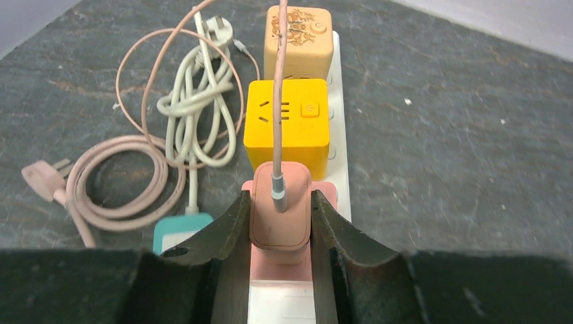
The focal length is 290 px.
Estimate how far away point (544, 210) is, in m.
0.260
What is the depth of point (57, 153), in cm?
30.3
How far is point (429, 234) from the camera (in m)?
0.254
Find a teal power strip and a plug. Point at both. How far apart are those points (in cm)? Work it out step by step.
Teal power strip: at (176, 227), depth ~ 23.2 cm
Plug: at (44, 175), depth ~ 25.4 cm
Gap in the image plane ~ 13.0 cm
Depth gap = 25.4 - 23.2 = 2.2 cm
Total distance = sqrt(gap in the image plane**2 + depth gap**2) = sqrt(13.0**2 + 2.2**2) = 13.2 cm
